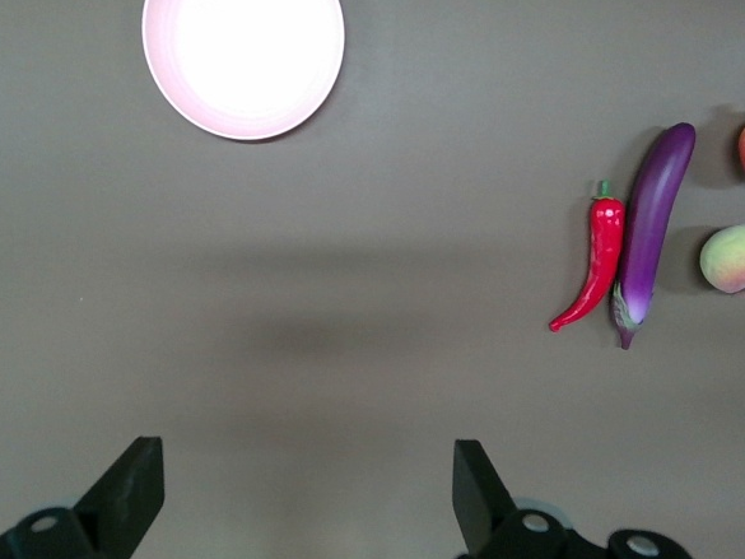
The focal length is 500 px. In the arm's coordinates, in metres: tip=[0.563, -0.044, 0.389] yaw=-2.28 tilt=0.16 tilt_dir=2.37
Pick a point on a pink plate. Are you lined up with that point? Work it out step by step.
Pink plate: at (243, 41)
Spot straight below the gripper: (335, 232)
Gap right in the image ≈ -0.088 m
Gap up in the image ≈ 0.199 m
Image right, in the arm's axes = (cos(yaw), sin(yaw)) = (cos(-2.28), sin(-2.28)) = (-0.651, -0.759)
Image up, in the arm's axes = (-sin(yaw), cos(yaw)) = (0.759, -0.651)
Move = gap right × image right + gap up × image up = -0.088 × (-0.651, -0.759) + 0.199 × (0.759, -0.651) = (0.208, -0.063) m
New position = tip + move = (0.563, -0.044) + (0.208, -0.063) = (0.771, -0.107) m
Length of the move = √(0.208² + (-0.063)²) = 0.217 m
Lined up (within 0.02 m)? 0.217 ≥ 0.02, so no
